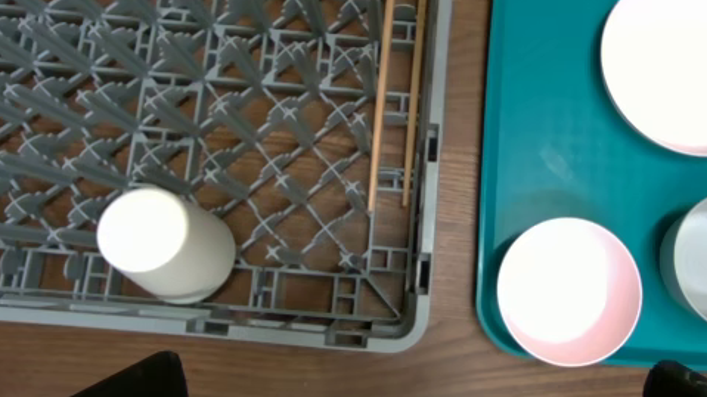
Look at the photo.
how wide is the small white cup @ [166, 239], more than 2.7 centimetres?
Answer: yes
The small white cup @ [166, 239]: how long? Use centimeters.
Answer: 9.9 centimetres
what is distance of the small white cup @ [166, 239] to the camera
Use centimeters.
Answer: 30.3 centimetres
